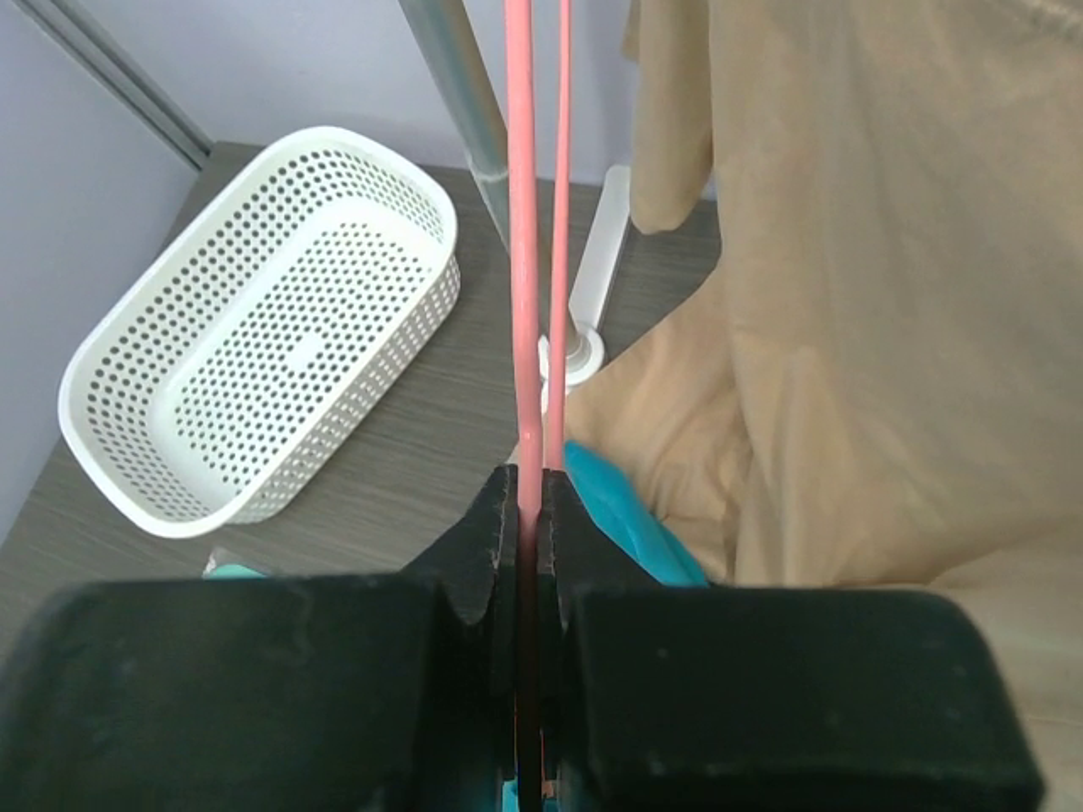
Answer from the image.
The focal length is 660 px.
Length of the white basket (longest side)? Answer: 0.358 metres.
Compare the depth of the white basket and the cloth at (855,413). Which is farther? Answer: The white basket.
